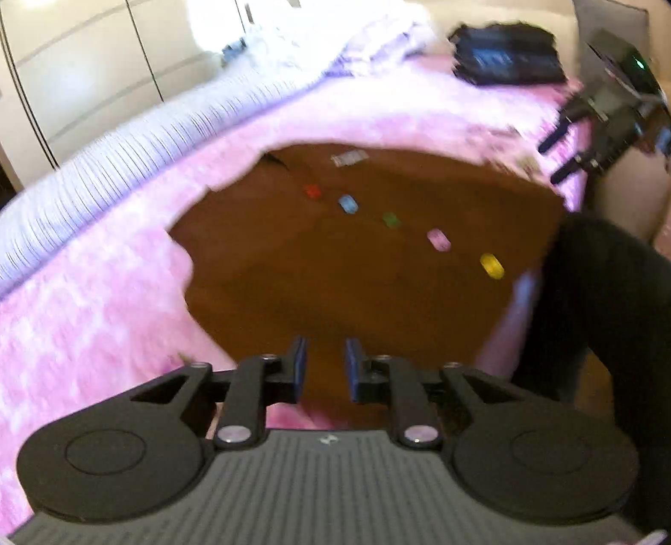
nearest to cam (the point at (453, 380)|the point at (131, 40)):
the point at (453, 380)
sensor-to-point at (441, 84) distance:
32 inches
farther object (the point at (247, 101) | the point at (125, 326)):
the point at (247, 101)
